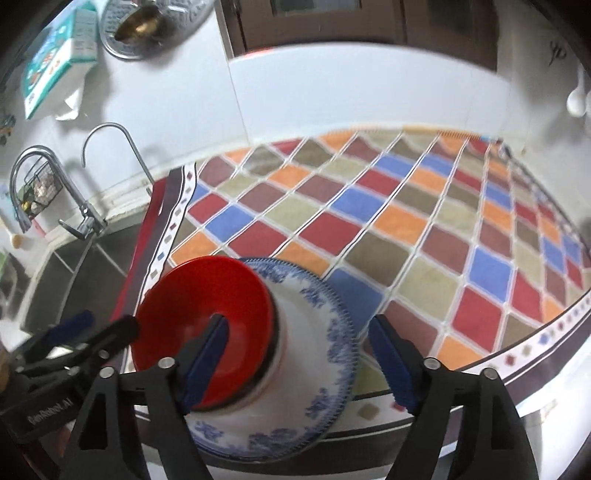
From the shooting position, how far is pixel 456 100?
1.183 ft

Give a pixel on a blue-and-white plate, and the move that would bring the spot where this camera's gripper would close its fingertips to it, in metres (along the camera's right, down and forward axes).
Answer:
[328, 332], offset (0.025, 0.033, 0.063)

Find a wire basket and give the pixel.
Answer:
[37,188]

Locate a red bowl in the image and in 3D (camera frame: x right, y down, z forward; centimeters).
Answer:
[207, 306], at (-7.9, 4.5, 18.1)

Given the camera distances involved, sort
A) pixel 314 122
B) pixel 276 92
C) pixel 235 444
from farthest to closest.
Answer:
pixel 314 122, pixel 276 92, pixel 235 444

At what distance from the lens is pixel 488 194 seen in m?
0.312

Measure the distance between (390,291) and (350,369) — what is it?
10.1 centimetres

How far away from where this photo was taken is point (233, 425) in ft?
0.482

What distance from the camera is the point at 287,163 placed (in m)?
0.429

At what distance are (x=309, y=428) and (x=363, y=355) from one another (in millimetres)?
86

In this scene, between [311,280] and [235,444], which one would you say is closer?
[235,444]

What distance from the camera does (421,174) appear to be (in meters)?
0.364

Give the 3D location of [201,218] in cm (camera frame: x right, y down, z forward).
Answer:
(-16.9, -6.1, 36.3)

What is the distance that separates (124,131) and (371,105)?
507mm

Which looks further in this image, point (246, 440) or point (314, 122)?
point (314, 122)

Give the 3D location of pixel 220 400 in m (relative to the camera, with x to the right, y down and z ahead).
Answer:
(-0.043, 0.081, 0.101)

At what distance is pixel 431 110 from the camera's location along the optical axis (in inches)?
15.55

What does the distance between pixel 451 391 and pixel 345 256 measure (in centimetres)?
22.1

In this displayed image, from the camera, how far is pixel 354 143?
1.385 feet

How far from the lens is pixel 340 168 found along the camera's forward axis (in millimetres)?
395
